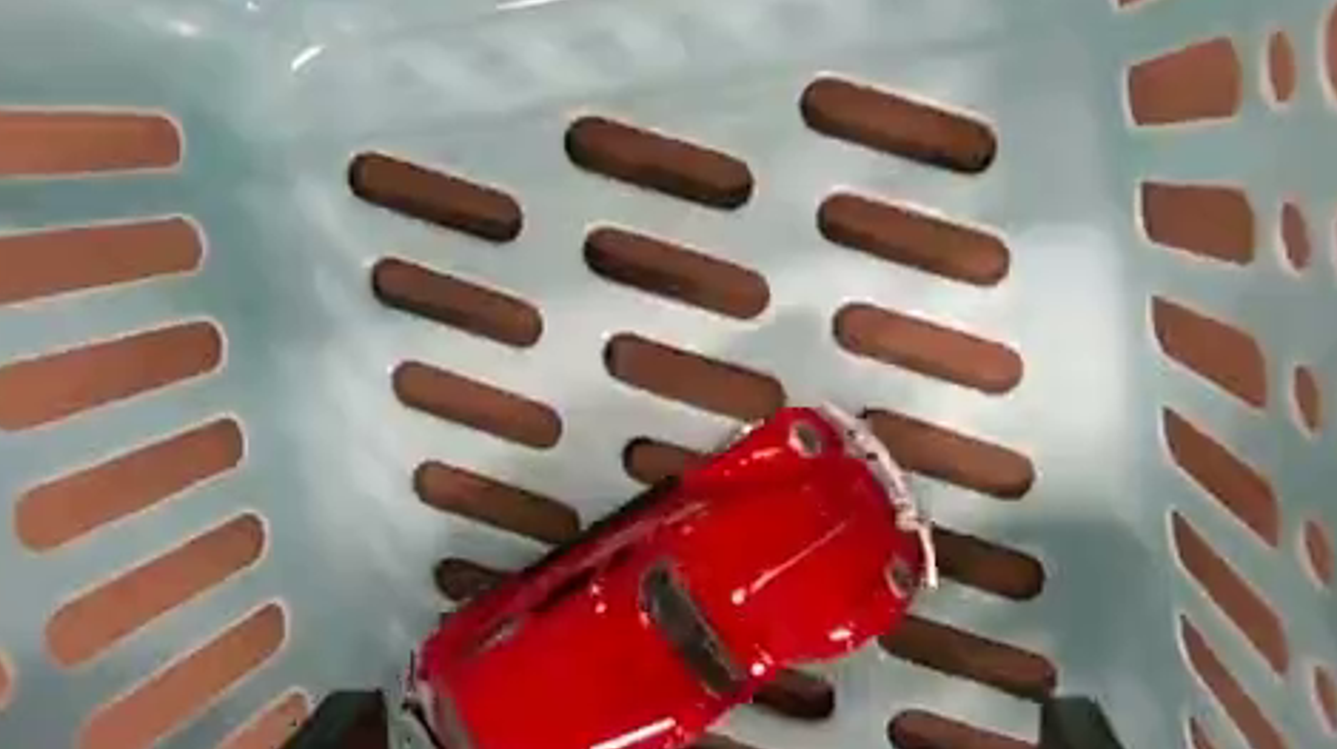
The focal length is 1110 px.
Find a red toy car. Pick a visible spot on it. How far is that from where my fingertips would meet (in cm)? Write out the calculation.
Where the fingertips would meet: pixel (721, 713), depth ~ 15.6 cm
Red toy car: pixel (785, 551), depth ~ 20.2 cm
Forward = object depth - fingertip depth = 20.2 - 15.6 = 4.6 cm
Right of the fingertips ~ 0.9 cm
Down from the fingertips ~ -1.5 cm
Total distance = sqrt(forward**2 + right**2 + down**2) = sqrt(4.6**2 + 0.9**2 + (-1.5)**2) = 4.9 cm
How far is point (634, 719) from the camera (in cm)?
20.0
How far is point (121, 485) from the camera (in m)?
0.183
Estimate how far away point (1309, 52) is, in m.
0.121
